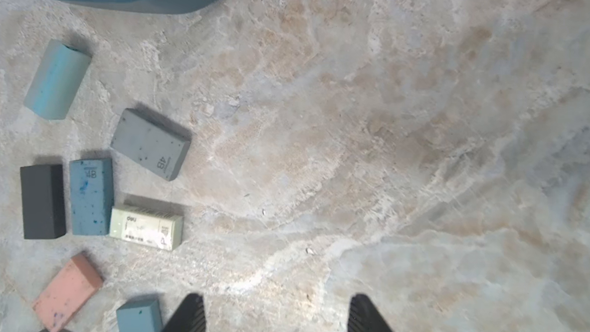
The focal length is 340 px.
- Is the block eraser at <63, 66> beyond a 90 millimetres straight-line reach from the fingertips of the gripper?
- Yes.
- Which direction should the gripper move sideways to line up with the pink eraser at <76, 282>?
- Left.
- The direction from the pink eraser at <76, 282> to the block eraser at <63, 66> in the image: down or up?
- Up.
